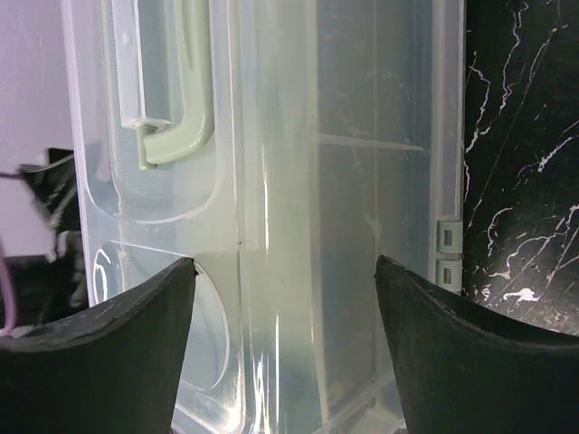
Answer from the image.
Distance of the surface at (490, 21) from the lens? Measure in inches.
10.0 in.
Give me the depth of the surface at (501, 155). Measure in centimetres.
25.7 cm.
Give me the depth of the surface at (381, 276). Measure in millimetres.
141 mm.
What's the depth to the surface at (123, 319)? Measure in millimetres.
83 mm.
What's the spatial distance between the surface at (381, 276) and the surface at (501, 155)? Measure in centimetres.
17.9 cm.
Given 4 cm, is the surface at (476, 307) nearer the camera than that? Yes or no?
No.
